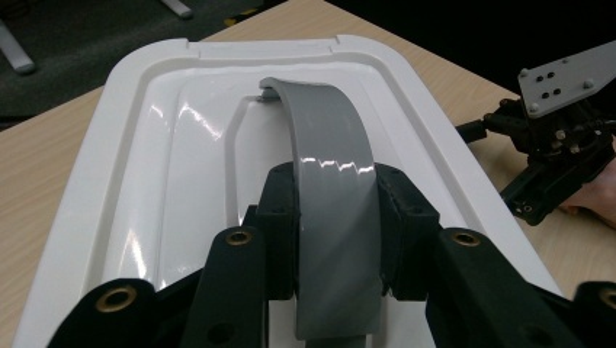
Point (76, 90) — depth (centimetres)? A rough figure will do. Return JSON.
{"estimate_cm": 125}
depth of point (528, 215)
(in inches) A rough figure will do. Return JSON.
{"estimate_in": 10}
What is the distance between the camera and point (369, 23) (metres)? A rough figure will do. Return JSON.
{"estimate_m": 0.52}
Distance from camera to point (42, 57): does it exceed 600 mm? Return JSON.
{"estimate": true}
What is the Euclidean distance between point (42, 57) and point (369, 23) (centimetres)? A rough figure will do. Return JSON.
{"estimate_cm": 151}
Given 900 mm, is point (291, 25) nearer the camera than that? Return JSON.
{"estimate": true}
